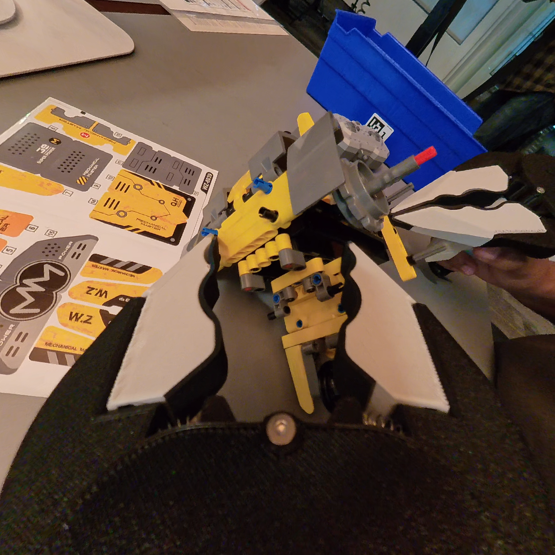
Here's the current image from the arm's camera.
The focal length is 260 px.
Weighing the spot at (169, 385) against the spot at (109, 287) for camera distance, the nearer is the spot at (169, 385).
Along the camera's viewing axis, the spot at (437, 41) is 111.6 cm out.
Looking through the camera, the spot at (230, 35) is about 38.1 cm away.
From where the picture was taken, the spot at (282, 95) is about 36.5 cm away.
